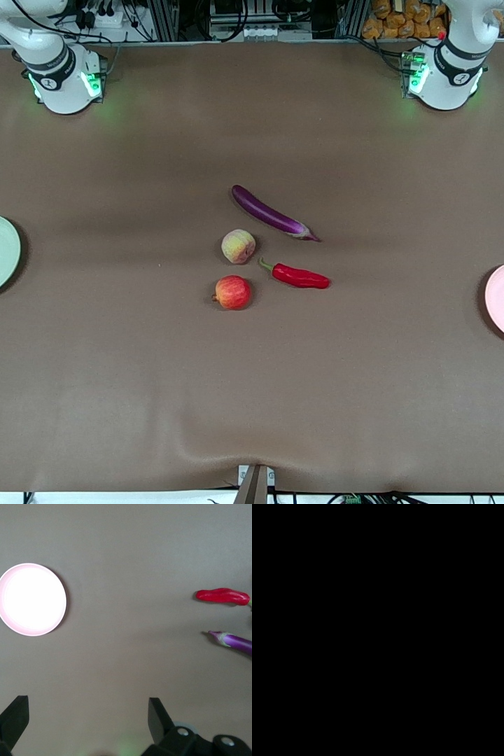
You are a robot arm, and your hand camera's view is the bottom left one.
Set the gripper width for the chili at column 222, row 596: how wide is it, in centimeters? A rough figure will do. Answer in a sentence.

For the chili at column 222, row 596, the width is 4 centimeters.

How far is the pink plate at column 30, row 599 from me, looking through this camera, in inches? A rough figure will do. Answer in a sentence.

From the lens, the pink plate at column 30, row 599 is about 22 inches away.

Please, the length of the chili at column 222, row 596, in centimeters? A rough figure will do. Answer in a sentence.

Measured along its longest side, the chili at column 222, row 596 is about 14 centimeters.

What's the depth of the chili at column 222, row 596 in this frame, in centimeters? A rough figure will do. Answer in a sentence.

The chili at column 222, row 596 is at a depth of 53 centimeters.

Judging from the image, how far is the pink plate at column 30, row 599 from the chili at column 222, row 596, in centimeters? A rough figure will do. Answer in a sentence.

The pink plate at column 30, row 599 and the chili at column 222, row 596 are 52 centimeters apart.

